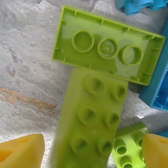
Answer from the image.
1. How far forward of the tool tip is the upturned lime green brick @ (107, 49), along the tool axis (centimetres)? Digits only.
2.5
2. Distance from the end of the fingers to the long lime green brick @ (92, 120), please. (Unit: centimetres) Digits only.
2.4
